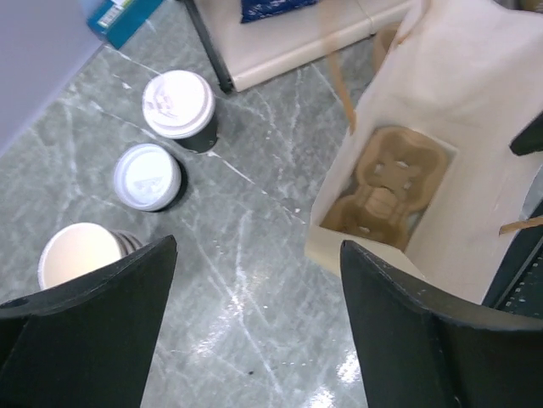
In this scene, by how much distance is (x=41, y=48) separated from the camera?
51.3cm

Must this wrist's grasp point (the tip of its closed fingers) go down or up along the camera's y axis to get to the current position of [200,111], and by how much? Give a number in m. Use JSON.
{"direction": "up", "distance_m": 0.133}

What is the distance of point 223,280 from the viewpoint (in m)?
0.475

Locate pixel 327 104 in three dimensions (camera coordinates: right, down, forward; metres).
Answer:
(0.088, -0.156, 0.513)

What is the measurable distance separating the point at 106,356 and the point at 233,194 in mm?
416

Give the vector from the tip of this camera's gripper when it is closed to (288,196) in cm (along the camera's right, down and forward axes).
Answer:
(3.2, -3.1, 34.1)

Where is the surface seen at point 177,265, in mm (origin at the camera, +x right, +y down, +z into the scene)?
(-136, 87, 486)

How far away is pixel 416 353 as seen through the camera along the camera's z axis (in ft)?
0.239

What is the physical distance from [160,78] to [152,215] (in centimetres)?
20.1

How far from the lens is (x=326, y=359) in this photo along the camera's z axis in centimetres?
44.0

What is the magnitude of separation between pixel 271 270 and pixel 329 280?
83 millimetres

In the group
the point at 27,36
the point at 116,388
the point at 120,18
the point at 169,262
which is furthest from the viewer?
the point at 120,18

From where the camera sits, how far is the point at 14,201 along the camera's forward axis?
53.4 centimetres

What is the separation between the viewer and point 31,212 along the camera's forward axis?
528 millimetres

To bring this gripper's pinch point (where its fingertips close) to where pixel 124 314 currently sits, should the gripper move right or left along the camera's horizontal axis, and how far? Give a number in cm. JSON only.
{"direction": "left", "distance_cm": 3.7}

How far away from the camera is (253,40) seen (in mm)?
513

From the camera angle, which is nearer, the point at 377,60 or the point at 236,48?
the point at 377,60

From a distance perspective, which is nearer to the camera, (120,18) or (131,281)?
(131,281)

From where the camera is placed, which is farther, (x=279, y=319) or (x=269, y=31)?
(x=269, y=31)

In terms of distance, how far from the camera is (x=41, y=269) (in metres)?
0.326

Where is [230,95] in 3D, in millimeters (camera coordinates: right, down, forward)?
(-64, -177, 533)

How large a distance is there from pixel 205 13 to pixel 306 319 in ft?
1.632

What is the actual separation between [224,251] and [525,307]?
0.407m

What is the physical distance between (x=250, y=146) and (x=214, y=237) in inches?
5.86

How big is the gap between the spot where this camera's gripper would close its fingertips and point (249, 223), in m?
0.339

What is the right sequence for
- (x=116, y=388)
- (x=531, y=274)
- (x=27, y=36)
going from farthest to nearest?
(x=27, y=36)
(x=531, y=274)
(x=116, y=388)

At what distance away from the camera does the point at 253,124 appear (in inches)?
20.43
